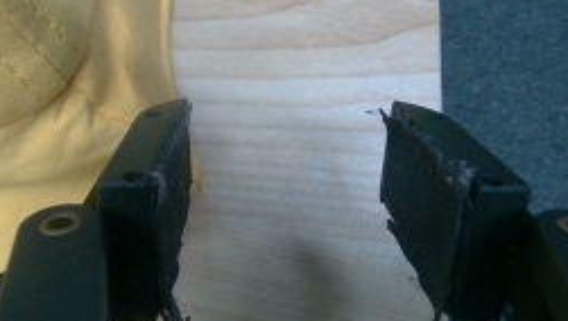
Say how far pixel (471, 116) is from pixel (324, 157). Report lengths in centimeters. 79.6cm
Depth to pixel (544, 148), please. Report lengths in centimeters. 86.9cm
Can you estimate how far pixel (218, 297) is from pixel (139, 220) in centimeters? 5.9cm
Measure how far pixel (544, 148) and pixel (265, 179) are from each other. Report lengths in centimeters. 85.5cm
